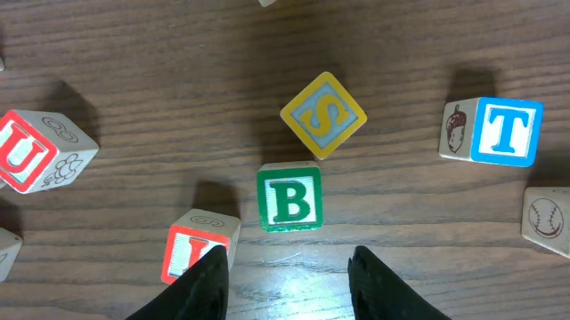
Prompt: If the wooden cube at (48, 150) were slid sideways to the farther side edge of the photo, which edge would it reach, right or left?
Response: Right

Prompt: To find the wooden cube at (48, 150) in the image after spotting the yellow-topped cube at (323, 115), should I look left or right?
Response: Left

